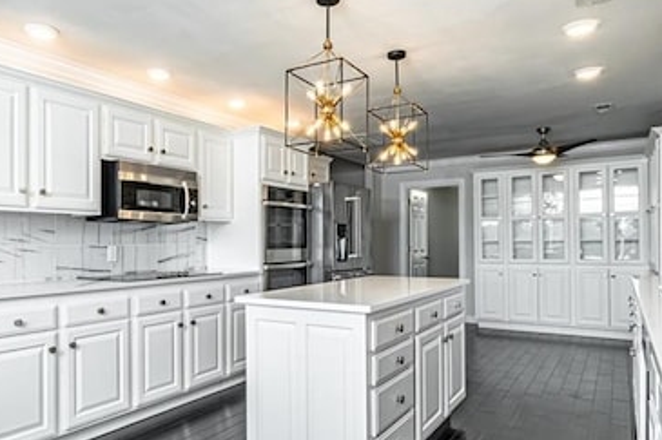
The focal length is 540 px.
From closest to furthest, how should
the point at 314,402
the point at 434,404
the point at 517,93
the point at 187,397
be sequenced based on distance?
the point at 314,402
the point at 434,404
the point at 187,397
the point at 517,93

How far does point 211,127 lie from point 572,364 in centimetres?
403

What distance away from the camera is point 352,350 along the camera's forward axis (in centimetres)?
234

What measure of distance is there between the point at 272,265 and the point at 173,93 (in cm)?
172

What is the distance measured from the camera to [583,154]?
7511 mm

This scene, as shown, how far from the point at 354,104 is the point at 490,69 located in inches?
51.4

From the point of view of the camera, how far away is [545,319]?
23.7 feet

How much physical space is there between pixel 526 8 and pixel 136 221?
290cm

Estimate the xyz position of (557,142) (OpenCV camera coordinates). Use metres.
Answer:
(2.82, -0.96, 7.21)

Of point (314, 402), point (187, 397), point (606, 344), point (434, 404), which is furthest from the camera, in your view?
point (606, 344)

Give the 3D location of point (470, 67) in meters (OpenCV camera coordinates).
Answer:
(0.99, -1.10, 4.14)

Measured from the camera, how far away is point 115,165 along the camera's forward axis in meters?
3.58

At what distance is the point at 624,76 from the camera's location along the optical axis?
4.50 meters

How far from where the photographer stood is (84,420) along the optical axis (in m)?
2.93

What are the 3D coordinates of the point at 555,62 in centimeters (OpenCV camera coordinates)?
(157, -111, 409)

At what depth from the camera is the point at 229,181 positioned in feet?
15.7

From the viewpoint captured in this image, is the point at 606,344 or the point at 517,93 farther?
the point at 606,344

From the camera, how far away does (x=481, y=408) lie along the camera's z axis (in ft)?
12.7

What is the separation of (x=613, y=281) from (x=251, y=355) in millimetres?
5738

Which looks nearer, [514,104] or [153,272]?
[153,272]

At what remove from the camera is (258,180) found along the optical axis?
4.72m

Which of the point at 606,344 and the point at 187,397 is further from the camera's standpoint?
the point at 606,344

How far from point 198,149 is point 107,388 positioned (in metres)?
2.10
